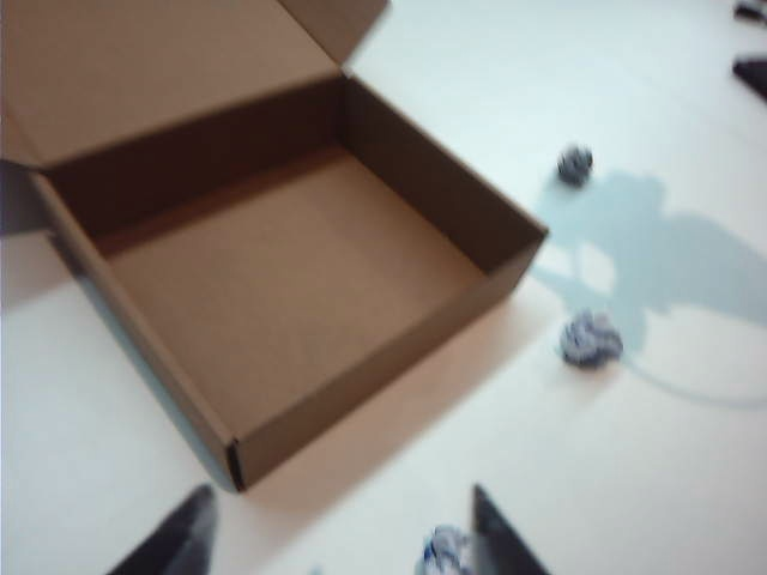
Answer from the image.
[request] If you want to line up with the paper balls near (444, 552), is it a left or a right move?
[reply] Right
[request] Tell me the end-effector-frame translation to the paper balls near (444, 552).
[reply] 3.1 cm to the right, then 15.0 cm down, then 9.7 cm forward
